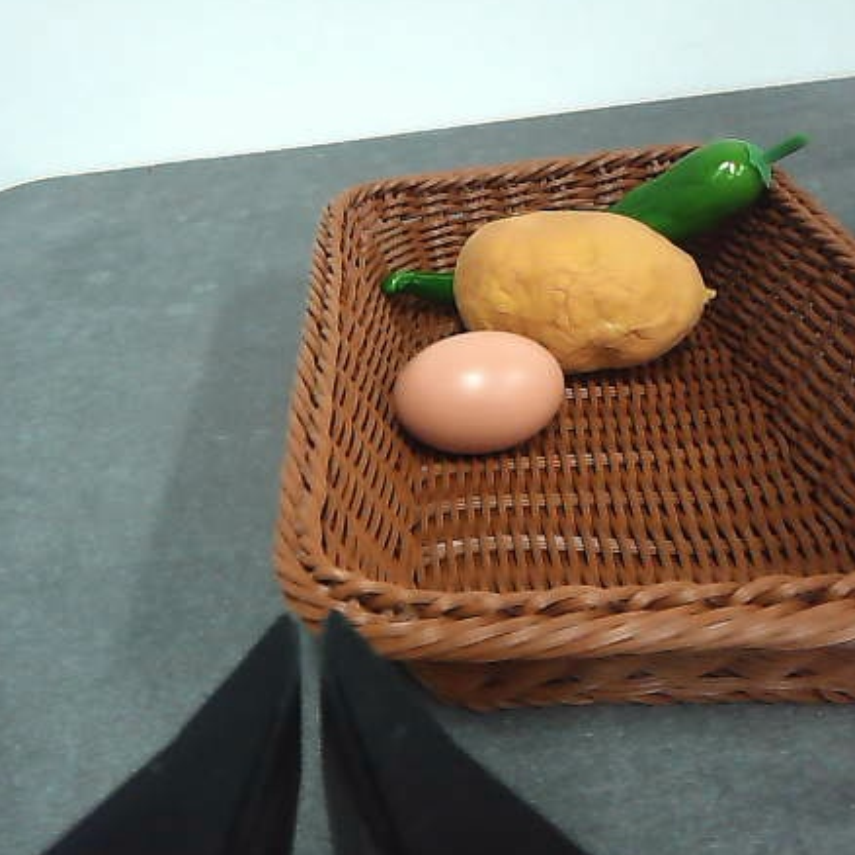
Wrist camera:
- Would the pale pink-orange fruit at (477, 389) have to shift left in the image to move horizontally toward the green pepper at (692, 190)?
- No.
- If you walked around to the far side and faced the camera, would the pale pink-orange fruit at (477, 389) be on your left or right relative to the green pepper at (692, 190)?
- Right.
